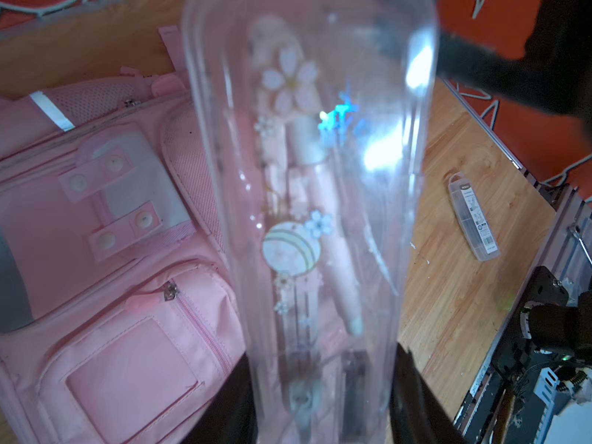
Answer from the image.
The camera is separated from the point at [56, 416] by 9 inches.
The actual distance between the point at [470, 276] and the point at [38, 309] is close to 20 inches.
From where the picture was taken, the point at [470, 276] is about 15 inches away.
